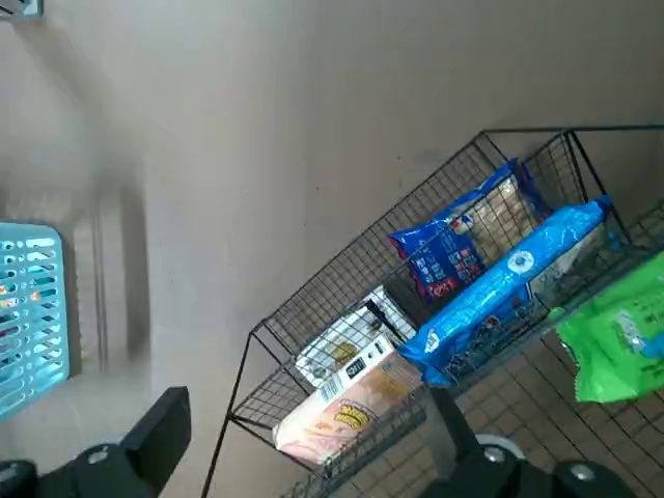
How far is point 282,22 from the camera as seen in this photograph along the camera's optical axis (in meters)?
0.562

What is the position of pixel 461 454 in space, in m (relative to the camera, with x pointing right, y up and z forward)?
(0.032, -0.052, 0.101)

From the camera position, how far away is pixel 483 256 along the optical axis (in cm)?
50.9

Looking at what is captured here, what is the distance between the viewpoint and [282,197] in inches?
22.98

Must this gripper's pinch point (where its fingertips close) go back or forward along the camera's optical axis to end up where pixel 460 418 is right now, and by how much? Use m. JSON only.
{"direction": "back", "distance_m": 0.041}

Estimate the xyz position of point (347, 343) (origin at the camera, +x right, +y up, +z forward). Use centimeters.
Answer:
(1.8, -12.3, 53.0)

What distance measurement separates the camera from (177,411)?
127 mm

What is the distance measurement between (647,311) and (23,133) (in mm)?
799

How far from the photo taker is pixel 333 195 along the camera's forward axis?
1.884ft

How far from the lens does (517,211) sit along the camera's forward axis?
1.632ft

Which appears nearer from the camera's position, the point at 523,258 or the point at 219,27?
the point at 523,258

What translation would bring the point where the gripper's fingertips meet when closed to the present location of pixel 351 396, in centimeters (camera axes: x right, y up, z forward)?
(2.6, -8.8, 23.7)

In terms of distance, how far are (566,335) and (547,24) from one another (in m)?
0.497

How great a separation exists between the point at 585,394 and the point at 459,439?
13.7 centimetres

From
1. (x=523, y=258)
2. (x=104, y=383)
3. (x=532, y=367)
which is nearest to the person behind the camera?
(x=523, y=258)

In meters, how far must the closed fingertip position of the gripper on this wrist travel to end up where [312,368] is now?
0.404

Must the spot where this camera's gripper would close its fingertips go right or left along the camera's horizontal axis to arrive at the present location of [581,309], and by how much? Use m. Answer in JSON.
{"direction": "right", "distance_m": 0.125}

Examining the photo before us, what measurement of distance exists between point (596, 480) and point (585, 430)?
1.945 ft

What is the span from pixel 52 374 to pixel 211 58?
0.532 metres

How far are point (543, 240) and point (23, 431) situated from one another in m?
0.837

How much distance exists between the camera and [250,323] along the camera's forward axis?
60.7cm

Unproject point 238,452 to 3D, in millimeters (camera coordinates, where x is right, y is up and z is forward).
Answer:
(-150, -319, 630)

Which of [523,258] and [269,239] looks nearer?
[523,258]

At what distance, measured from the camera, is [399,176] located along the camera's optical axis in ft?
1.838

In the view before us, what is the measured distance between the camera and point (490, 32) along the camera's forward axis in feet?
1.732

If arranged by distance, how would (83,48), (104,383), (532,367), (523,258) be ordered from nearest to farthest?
(523,258)
(532,367)
(83,48)
(104,383)

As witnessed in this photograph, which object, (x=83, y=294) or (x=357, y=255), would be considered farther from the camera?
(x=83, y=294)
